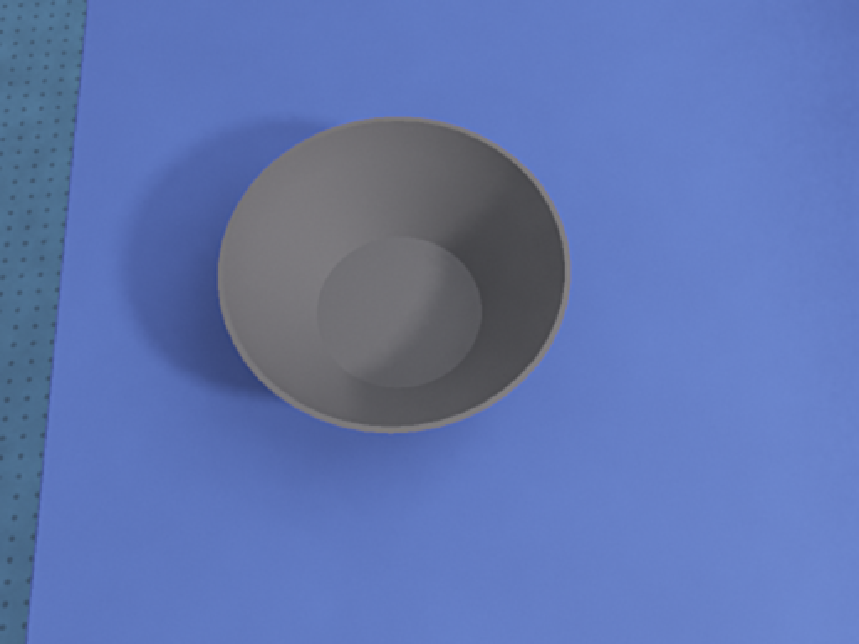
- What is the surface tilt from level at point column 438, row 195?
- about 54 deg
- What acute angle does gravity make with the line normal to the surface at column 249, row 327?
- about 62 deg
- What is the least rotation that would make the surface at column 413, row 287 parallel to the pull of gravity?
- about 90 deg
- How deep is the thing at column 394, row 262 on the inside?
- about 5.7 cm
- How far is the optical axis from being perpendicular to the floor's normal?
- about 67 deg
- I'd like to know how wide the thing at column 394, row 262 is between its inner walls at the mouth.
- about 16.4 cm
